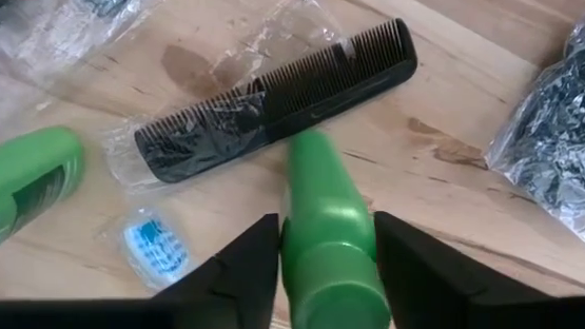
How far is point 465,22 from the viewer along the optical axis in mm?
147

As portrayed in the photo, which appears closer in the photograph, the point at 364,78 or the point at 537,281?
the point at 364,78

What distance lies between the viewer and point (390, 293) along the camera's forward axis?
0.090 meters

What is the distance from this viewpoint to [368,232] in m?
0.088

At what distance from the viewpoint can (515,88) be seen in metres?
0.158

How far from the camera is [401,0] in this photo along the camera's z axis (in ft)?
0.469

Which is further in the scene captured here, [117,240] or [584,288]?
[584,288]

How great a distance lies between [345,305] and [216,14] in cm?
12.3

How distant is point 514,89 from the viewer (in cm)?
15.8

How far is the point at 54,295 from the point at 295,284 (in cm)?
17.3

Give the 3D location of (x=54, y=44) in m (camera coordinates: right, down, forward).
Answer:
(-0.098, -0.049, 0.140)

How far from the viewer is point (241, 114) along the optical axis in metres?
0.150

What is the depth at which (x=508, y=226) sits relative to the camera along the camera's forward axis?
0.603ft

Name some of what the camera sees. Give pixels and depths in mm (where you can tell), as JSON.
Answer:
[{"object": "clear-wrapped black comb", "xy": [270, 101]}, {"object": "upright small green bottle", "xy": [326, 218], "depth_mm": 86}, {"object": "mesh puff", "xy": [577, 143]}]

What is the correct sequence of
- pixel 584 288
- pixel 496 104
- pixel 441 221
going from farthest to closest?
pixel 584 288
pixel 441 221
pixel 496 104

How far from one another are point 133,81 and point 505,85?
0.170 meters

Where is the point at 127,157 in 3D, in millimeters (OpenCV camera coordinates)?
(-76, -3, 158)

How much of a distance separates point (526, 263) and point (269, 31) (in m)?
0.191
